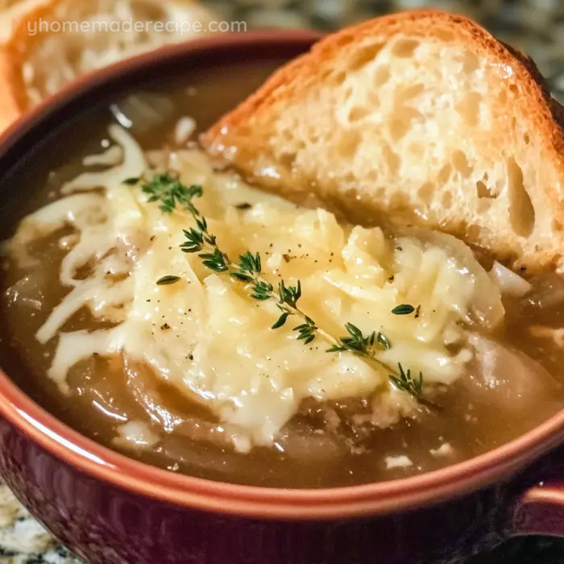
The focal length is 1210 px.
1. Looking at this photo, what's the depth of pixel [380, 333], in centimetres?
23.0
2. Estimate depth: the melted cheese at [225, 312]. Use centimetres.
23.1
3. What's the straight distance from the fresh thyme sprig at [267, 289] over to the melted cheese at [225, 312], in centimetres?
0.9
